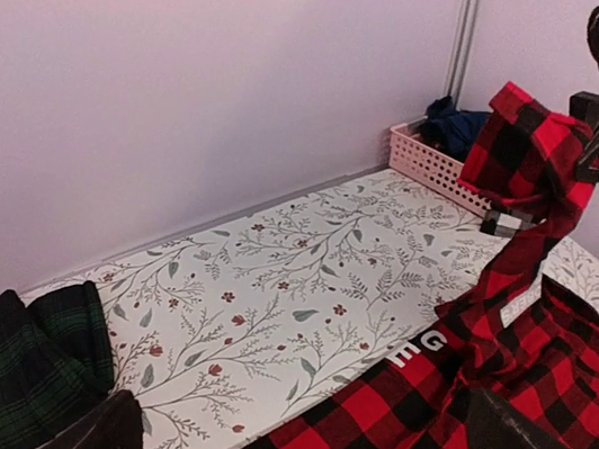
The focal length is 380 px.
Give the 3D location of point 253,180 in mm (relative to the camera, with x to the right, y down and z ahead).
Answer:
(-75, -72, 627)

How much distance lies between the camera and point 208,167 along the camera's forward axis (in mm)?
559

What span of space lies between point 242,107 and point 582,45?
0.64 metres

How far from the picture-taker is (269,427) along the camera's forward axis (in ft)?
1.14

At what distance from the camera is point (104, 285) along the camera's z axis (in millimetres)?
473

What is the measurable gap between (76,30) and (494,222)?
683mm

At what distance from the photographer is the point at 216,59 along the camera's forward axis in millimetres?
471

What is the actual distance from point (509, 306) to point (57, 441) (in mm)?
513

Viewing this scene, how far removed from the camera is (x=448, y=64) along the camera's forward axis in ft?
2.54

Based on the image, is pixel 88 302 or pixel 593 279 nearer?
pixel 88 302

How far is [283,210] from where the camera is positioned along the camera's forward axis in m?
0.63

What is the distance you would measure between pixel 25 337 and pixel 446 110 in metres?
0.85

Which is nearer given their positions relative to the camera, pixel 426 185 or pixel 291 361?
pixel 291 361

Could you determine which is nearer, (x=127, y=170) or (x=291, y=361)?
(x=291, y=361)

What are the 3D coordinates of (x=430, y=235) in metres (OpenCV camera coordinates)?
(0.215, 0.019, 0.606)

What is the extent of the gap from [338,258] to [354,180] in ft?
0.73

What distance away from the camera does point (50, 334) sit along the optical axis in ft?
1.23

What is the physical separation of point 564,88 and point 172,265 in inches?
30.65

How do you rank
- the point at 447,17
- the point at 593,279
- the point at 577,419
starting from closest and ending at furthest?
the point at 577,419 < the point at 593,279 < the point at 447,17

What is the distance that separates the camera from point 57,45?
34.0 centimetres

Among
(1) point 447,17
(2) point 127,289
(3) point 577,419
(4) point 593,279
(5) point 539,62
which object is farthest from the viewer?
(1) point 447,17

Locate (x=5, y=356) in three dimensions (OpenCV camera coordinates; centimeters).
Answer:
(-31.9, 14.3, 31.5)

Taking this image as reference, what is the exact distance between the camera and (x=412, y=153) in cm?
71.4
